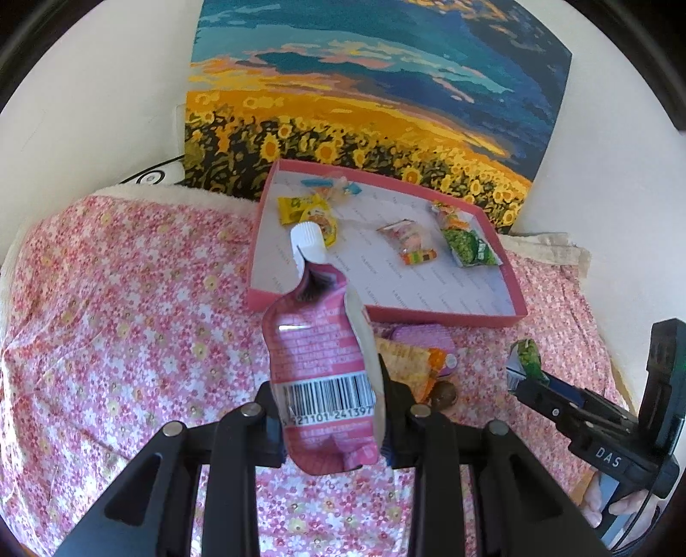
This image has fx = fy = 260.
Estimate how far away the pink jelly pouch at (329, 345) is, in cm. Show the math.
True span ≈ 3.1 cm
Edge pixels: (269, 358), (373, 337)
Span in the image = √((373 − 269)² + (358 − 337)²) = 106 px
Depth = focal length × true span ÷ span in the image = 260 × 3.1 ÷ 106 = 7.6 cm
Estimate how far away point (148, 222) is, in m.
0.20
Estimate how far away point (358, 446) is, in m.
0.07
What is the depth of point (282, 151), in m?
0.26
